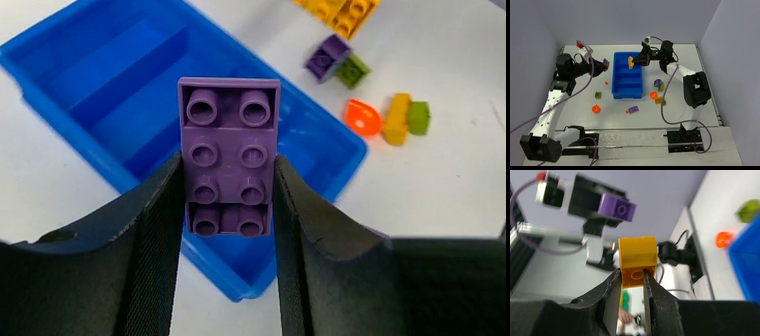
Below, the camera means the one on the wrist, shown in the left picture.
Operator: Test: the purple brick @ x=230, y=151 width greater than 6 centimeters?
Robot: No.
Operator: What depth would a depth sensor at the camera report for the purple brick @ x=230, y=151? Tell me briefly.
Robot: Close to 13.8 centimeters.
